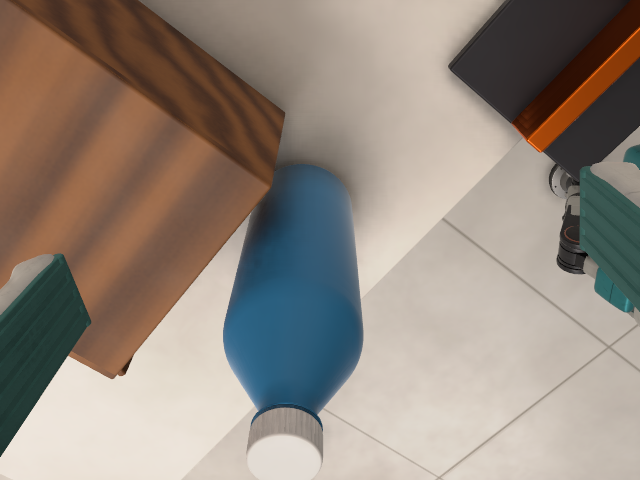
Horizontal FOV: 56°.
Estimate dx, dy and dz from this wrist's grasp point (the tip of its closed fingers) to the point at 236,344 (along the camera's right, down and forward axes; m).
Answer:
(-0.044, 0.053, 0.144)

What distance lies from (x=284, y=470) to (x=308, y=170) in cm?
24.6

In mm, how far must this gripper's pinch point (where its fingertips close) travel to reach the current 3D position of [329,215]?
232

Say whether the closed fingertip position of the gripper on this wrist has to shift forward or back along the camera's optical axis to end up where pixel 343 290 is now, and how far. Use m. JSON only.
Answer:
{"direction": "forward", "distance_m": 0.161}

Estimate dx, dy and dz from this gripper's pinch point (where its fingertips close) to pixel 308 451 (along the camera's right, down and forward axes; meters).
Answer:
(-0.005, 0.090, 0.090)

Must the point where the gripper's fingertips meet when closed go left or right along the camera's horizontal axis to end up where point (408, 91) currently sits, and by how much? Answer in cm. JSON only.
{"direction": "right", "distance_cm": 6.6}

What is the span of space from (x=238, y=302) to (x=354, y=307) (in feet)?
0.209

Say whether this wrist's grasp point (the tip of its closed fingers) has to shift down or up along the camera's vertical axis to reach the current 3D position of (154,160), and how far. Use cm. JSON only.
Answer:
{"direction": "up", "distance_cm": 4.5}

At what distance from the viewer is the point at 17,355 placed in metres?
0.145

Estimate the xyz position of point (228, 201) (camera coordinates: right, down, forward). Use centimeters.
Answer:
(-5.1, -2.2, 33.7)

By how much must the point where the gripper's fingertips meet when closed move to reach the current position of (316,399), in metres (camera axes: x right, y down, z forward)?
(-0.001, 0.075, 0.119)

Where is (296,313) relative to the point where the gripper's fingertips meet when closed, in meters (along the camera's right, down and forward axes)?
(-0.012, 0.035, 0.136)

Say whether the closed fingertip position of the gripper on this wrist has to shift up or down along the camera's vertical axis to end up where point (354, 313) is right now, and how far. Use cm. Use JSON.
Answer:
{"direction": "down", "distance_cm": 3.8}

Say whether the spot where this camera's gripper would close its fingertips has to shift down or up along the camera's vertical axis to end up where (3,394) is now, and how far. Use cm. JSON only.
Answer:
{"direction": "down", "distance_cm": 3.3}

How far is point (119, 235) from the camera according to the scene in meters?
0.348

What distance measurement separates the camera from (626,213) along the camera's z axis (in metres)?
0.137

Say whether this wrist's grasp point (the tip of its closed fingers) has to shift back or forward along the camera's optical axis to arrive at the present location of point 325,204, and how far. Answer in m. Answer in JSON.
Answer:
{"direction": "forward", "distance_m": 0.243}

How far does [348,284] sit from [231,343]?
7.4 cm

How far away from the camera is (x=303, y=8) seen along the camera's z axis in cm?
42.0

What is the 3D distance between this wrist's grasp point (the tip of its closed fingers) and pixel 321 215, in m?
0.226
